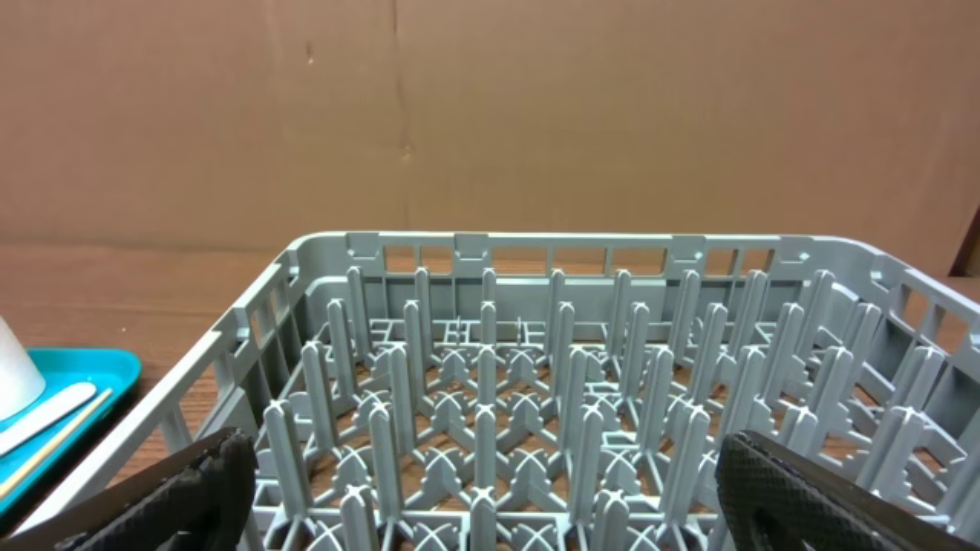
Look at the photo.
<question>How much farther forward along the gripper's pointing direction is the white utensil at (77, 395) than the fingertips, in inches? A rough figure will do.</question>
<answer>Close to 9 inches.</answer>
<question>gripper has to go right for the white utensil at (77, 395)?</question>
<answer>no</answer>
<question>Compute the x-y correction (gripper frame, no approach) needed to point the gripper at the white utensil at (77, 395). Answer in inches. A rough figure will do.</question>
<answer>Shift 12 inches left and 7 inches down.</answer>
